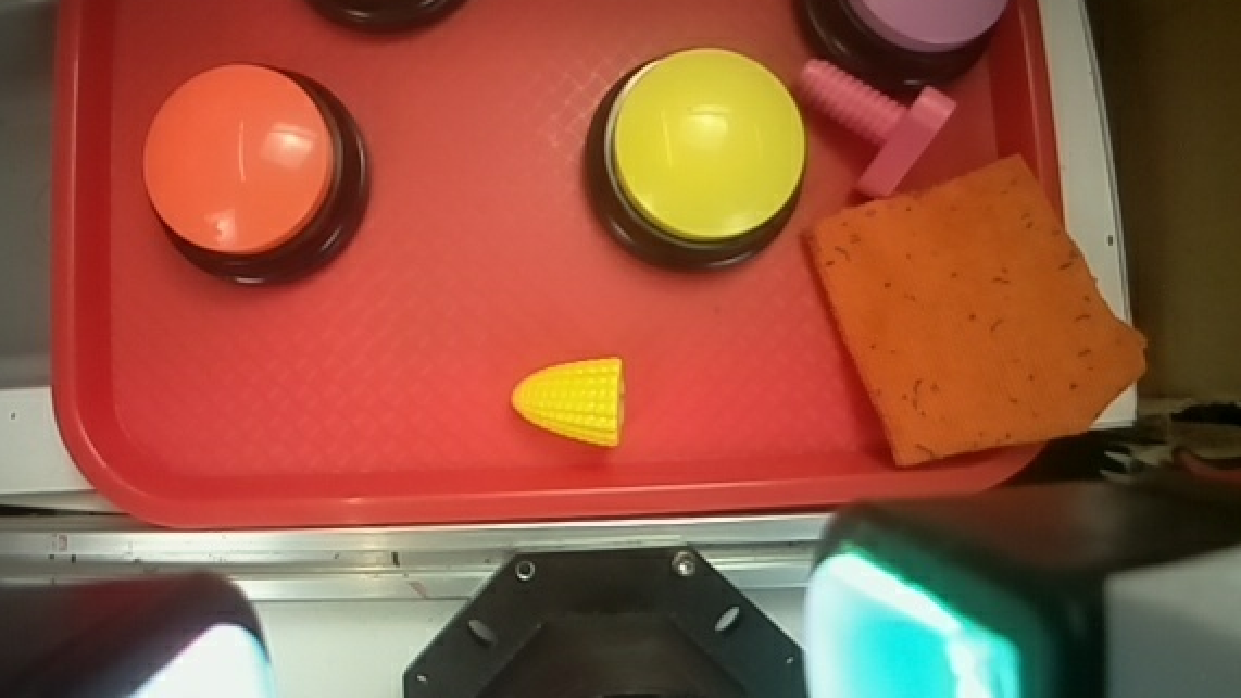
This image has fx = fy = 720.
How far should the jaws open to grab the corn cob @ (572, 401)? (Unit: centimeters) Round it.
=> about 3 centimeters
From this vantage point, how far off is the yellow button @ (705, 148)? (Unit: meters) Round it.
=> about 0.26 meters
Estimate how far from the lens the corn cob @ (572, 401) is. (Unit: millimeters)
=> about 268 millimeters
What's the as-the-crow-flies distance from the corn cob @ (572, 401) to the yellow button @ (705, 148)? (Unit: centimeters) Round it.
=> about 10 centimeters
